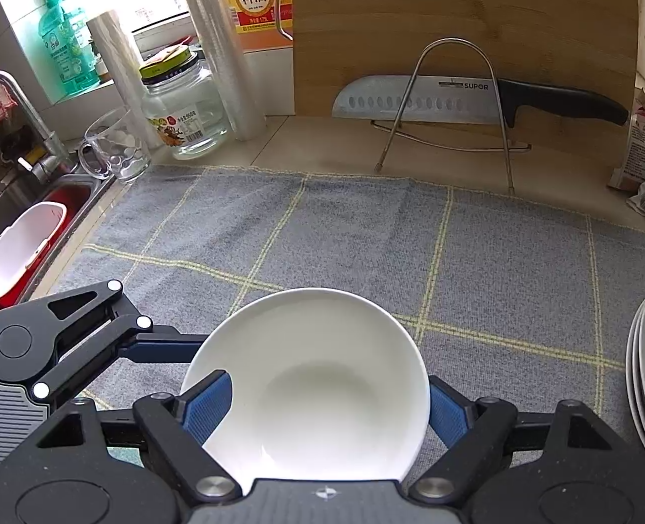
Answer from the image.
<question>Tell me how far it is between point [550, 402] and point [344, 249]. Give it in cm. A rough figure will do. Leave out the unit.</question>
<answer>21</answer>
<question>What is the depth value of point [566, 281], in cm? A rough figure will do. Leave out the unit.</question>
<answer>27</answer>
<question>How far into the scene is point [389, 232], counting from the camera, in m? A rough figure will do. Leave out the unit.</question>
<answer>0.33</answer>
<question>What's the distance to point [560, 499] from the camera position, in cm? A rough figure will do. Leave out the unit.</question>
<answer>4</answer>
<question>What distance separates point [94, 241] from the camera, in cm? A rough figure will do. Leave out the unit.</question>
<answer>41</answer>
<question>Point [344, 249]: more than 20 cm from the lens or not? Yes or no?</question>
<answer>Yes</answer>
